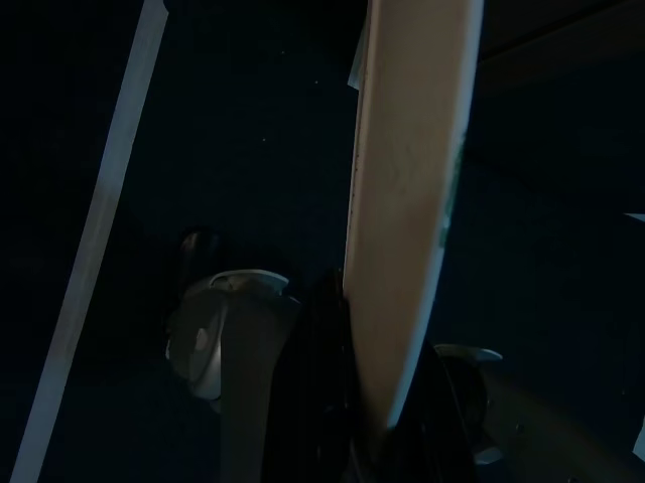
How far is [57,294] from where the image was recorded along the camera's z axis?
542 mm

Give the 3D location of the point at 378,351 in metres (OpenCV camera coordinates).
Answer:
(0.008, 0.019, 0.067)

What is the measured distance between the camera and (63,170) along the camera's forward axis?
53.5 centimetres

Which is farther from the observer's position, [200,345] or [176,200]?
[176,200]

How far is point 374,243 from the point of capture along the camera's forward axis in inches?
2.67

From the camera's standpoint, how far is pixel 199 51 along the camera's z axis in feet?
1.91

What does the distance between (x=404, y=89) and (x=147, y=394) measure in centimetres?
64.3

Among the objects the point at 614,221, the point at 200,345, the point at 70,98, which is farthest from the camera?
the point at 614,221

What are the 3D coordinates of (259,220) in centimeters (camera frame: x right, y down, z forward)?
(-10.2, -2.7, 63.0)

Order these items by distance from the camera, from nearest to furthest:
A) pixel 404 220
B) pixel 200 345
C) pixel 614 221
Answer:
pixel 404 220 < pixel 200 345 < pixel 614 221

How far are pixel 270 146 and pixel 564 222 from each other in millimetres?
678

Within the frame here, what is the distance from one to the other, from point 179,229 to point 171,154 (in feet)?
0.35

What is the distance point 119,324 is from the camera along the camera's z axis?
1.881 ft

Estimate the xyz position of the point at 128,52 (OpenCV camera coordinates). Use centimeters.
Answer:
(-26.9, -25.2, 55.5)

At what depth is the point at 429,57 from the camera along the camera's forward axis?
0.06 m

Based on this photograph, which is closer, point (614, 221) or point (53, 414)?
point (53, 414)

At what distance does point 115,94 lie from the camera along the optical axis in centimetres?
55.4

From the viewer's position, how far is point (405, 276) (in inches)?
2.35

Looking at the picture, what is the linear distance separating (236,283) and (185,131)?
0.982 feet

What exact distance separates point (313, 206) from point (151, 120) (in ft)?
0.87

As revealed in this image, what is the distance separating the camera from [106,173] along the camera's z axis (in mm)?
565

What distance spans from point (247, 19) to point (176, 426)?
0.61 m

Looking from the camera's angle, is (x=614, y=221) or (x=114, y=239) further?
(x=614, y=221)
